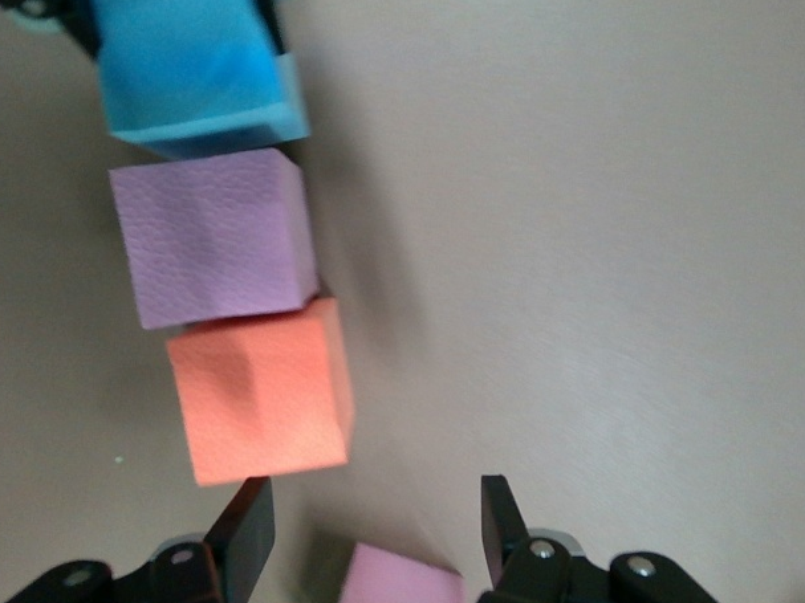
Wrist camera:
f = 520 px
- In a right-to-left scan of the image, is the light blue block at (196,85) met after or before the midpoint?
- after
- Suppose I mirror this picture across its vertical axis. Would the purple block at (216,225) then appear on the left or right?
- right
- Trimming one side off the image so that the light blue block at (196,85) is cut out, which side goes, the left or right?
- left
